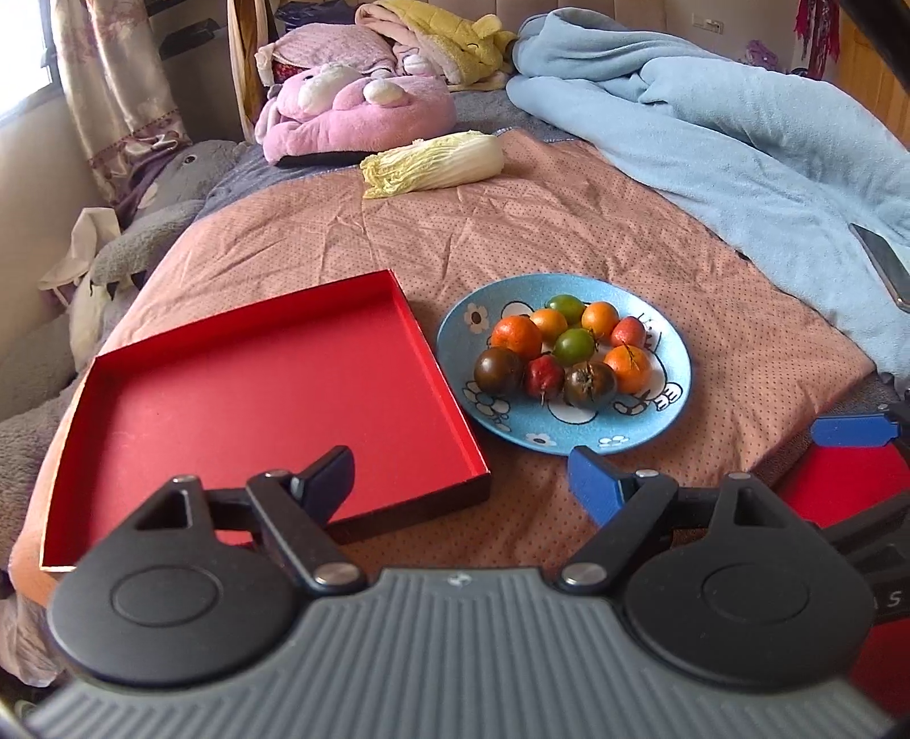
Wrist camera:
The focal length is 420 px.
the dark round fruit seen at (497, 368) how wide about 3.5 cm
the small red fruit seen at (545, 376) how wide about 3.1 cm
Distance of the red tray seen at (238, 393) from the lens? about 32.4 cm
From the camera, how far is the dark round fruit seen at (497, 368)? about 30.3 cm
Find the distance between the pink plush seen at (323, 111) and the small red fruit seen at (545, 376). about 65.1 cm
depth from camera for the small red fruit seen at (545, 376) about 30.0 cm
